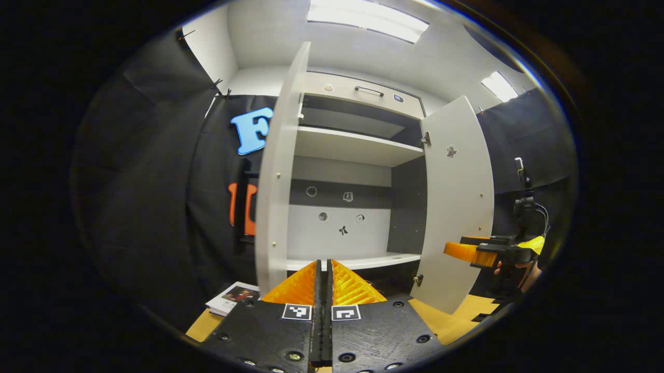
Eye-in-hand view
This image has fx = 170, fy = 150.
> What depth would a depth sensor at the camera report for the shoe cabinet located at (358, 148) (inches)?
20.5 inches.
> Is the separation between the surface at (302, 249) and the camera under 50 inches? Answer yes or no.
Yes.
> need distance the surface at (402, 181) to the shoe cabinet located at (358, 148)
Answer in inches.
11.2 inches.
> Is it the surface at (309, 181) or the surface at (326, 107) that's farther from the camera?
The surface at (309, 181).
> How far does the surface at (341, 286) lie from the point of view of this shot (inches)?
3.4 inches.
> What is the true 3D distance from the surface at (395, 244) to the surface at (341, 286) (inches)?
26.6 inches.
> The surface at (402, 181) — depth (inches)?
26.2 inches.
